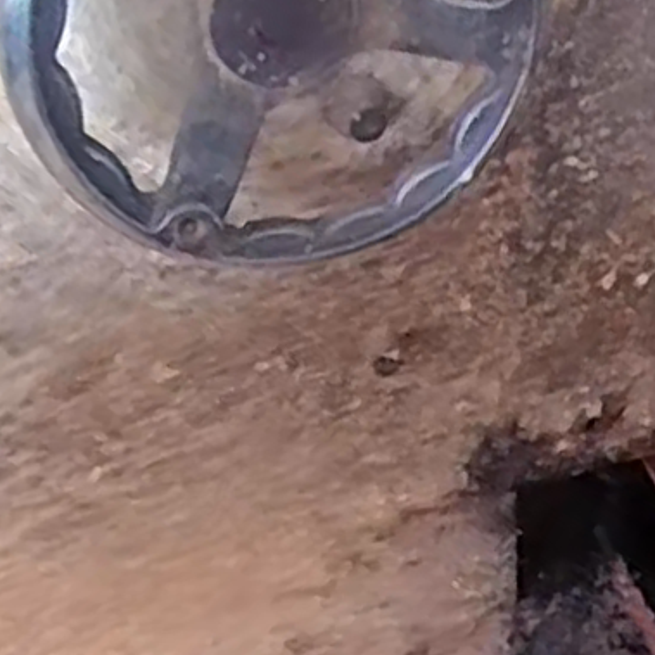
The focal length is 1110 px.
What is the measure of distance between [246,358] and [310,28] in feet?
0.564

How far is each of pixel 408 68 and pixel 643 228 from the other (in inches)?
5.53

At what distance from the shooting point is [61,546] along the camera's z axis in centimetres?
53.0

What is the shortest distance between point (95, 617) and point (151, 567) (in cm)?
4.2

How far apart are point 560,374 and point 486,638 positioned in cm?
21.0

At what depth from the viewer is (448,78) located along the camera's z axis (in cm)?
41.9

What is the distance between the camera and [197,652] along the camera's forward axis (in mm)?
601

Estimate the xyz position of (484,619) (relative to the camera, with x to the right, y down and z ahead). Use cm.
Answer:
(9.3, 17.3, 64.4)

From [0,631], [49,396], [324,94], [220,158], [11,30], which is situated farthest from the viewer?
[0,631]

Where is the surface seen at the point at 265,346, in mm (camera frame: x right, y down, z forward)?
(-27, 9, 485)

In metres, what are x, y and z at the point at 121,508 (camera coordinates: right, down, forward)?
(-0.096, 0.085, 0.524)

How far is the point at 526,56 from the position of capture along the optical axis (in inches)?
14.06

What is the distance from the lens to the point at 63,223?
42.2cm

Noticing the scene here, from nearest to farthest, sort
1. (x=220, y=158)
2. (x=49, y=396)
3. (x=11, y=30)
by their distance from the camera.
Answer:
(x=11, y=30)
(x=220, y=158)
(x=49, y=396)

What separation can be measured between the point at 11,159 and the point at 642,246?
0.268 metres

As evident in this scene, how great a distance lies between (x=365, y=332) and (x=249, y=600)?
0.181 m

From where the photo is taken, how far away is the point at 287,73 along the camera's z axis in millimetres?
366

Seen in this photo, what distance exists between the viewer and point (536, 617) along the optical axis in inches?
25.74

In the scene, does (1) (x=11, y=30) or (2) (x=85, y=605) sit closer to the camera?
(1) (x=11, y=30)

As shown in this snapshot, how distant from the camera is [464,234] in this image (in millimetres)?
465

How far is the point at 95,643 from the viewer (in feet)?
1.886
